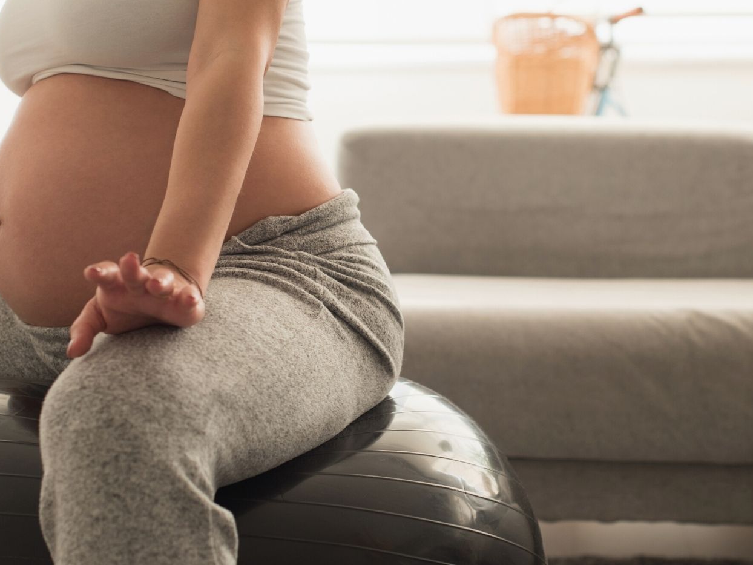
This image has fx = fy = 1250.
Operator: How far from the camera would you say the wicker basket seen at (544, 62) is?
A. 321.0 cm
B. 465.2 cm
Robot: A. 321.0 cm
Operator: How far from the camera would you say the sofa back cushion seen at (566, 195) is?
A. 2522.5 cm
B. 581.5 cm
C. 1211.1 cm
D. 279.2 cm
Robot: D. 279.2 cm
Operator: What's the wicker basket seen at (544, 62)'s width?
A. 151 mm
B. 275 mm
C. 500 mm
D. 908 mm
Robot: B. 275 mm
